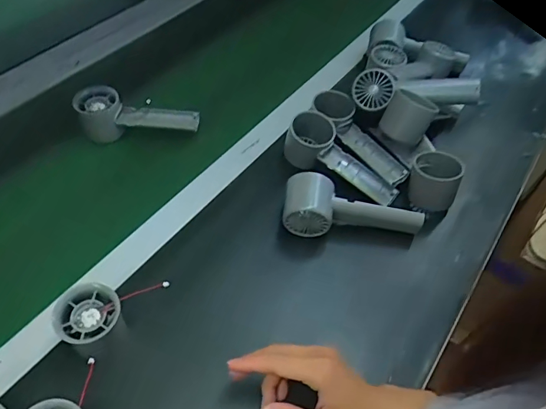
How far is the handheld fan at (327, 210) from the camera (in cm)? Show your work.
Opposite edges: (284, 200), (424, 222)
Physical span ≈ 16.0 cm
Span in pixels = √((424 − 284)² + (222 − 200)²) = 142 px
Focal length ≈ 450 px
Depth = focal length × physical span / span in pixels = 450 × 16.0 / 142 = 50.7 cm
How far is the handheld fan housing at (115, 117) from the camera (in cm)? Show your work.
Opposite edges: (82, 128), (199, 112)
Physical span ≈ 16.1 cm
Span in pixels = √((199 − 82)² + (128 − 112)²) = 118 px
Depth = focal length × physical span / span in pixels = 450 × 16.1 / 118 = 61.4 cm
